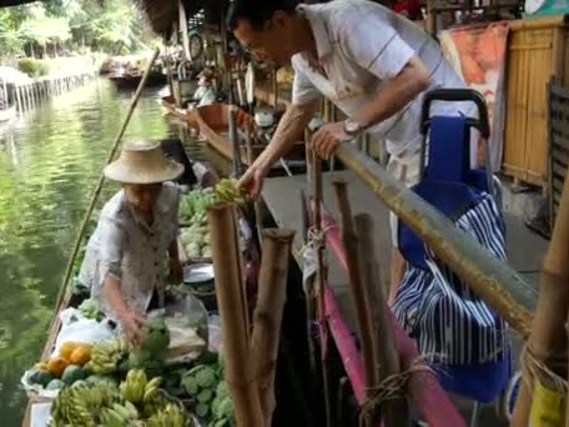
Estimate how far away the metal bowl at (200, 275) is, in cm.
544.1
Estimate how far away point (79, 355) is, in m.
4.051
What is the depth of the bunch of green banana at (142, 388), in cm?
356.6
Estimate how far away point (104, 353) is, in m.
3.902
